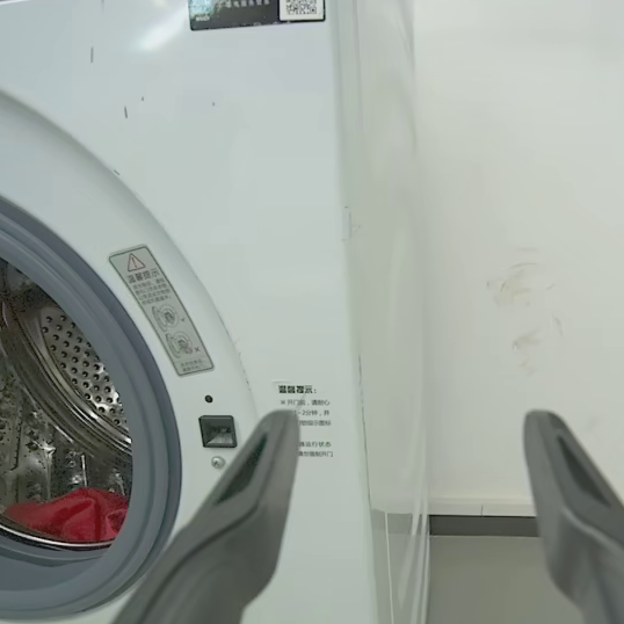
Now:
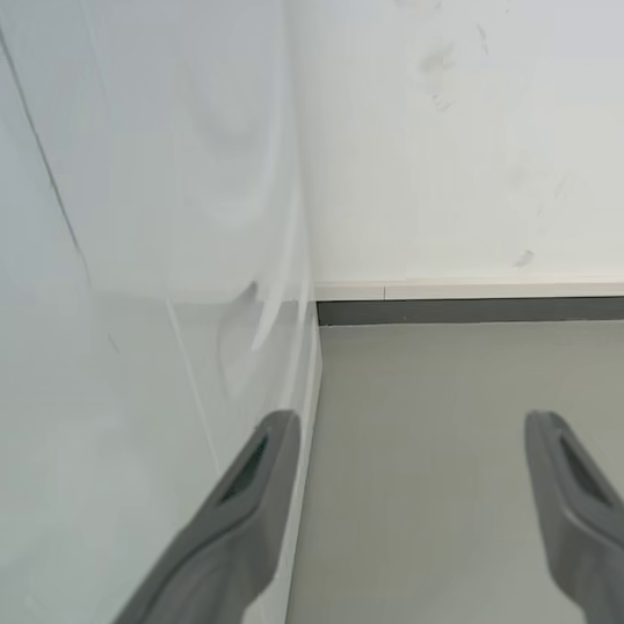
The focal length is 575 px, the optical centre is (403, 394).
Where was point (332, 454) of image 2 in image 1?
out of view
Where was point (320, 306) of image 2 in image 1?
[431, 519]
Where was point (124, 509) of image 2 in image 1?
out of view
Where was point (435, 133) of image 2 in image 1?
[526, 390]
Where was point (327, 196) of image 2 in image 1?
[440, 433]
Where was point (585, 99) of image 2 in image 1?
out of view
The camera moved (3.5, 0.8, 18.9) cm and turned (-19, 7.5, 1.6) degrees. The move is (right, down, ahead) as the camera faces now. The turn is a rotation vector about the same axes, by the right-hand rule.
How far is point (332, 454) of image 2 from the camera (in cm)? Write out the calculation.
In image 1: out of view, so can't triangulate
Depth ≈ 70.3 cm
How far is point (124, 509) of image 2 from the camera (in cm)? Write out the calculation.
In image 1: out of view, so can't triangulate
Depth ≈ 26.3 cm
